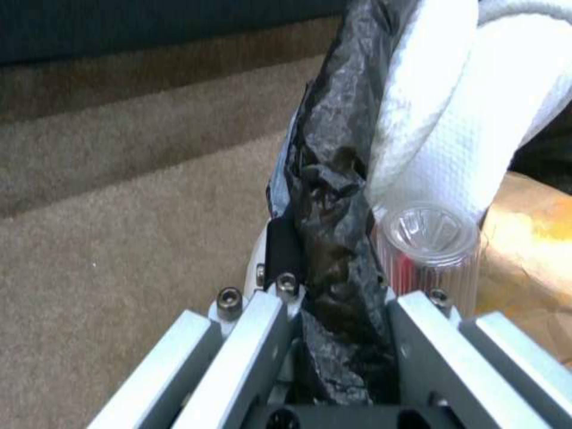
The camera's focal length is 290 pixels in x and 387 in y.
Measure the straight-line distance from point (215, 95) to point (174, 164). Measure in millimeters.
134 mm
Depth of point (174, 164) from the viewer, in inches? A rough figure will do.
18 in
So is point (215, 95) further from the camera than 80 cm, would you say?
No
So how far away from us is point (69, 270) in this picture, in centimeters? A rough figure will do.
38 cm
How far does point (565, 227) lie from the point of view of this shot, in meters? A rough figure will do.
0.16 m
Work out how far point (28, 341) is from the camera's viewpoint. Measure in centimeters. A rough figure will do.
35 cm
